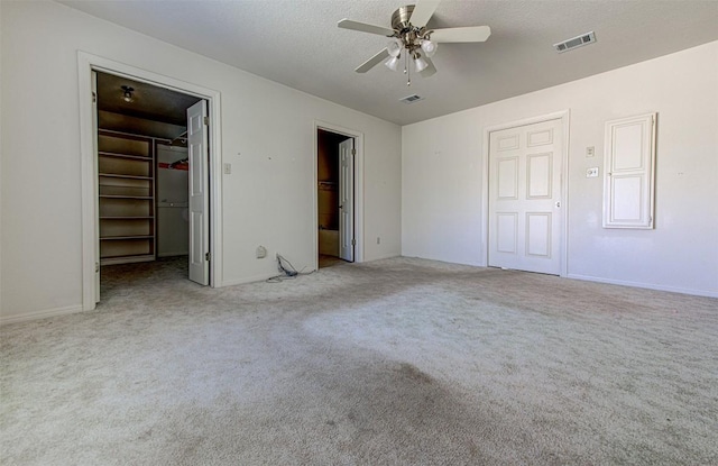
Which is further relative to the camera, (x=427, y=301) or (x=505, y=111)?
(x=505, y=111)

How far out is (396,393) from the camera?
4.74 ft

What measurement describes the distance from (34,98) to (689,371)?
466cm

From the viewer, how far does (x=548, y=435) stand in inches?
45.9

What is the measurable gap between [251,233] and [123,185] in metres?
3.31

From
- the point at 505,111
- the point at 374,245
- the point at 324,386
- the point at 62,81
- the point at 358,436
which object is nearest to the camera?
the point at 358,436

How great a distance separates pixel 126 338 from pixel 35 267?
113 centimetres

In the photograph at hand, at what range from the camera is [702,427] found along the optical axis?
1.21m

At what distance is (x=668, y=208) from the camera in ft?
11.1

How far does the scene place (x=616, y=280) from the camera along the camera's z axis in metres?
3.73

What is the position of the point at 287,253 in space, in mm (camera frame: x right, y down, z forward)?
(-965, 273, 4227)

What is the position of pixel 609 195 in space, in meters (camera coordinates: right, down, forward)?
(3.00, -0.44, 3.73)

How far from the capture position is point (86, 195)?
264 centimetres

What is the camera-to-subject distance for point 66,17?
8.34 ft

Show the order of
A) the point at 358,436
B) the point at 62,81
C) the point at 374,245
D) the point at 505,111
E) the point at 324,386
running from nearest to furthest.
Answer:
the point at 358,436 < the point at 324,386 < the point at 62,81 < the point at 505,111 < the point at 374,245

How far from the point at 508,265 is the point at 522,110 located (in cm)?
227

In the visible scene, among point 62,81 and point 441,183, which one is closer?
point 62,81

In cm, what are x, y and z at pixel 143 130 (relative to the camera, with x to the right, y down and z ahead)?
(-381, -180, 550)

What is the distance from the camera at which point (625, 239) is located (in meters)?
3.67

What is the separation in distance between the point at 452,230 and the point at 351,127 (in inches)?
95.3

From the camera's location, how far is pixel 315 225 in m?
4.57

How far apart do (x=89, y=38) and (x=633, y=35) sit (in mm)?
4871
